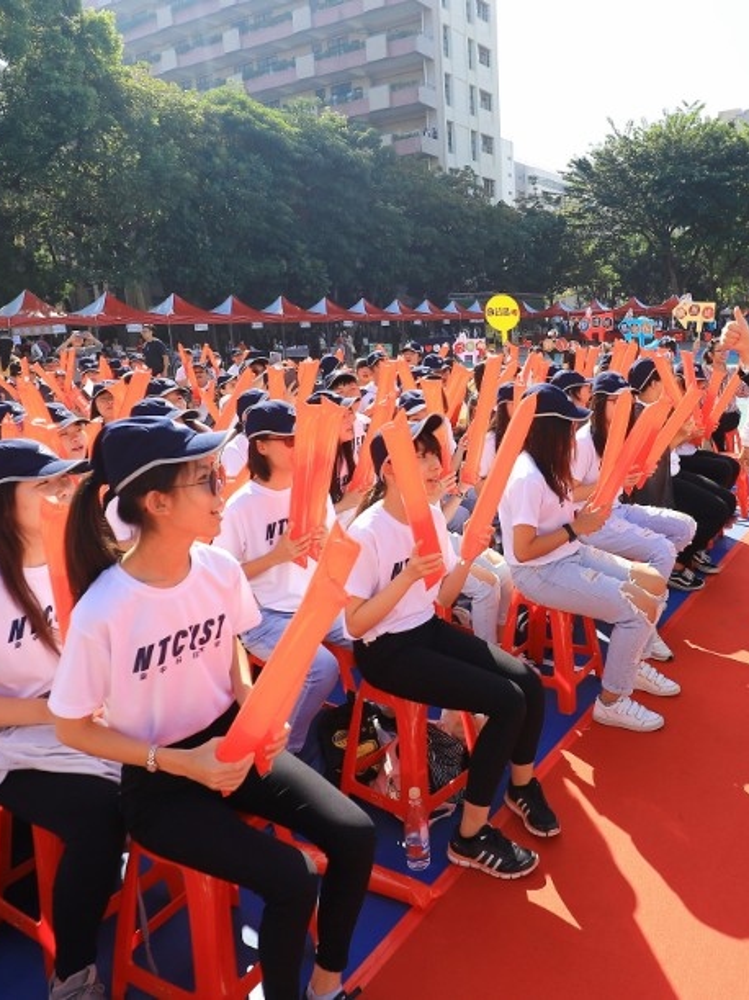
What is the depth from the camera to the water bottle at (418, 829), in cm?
278.5
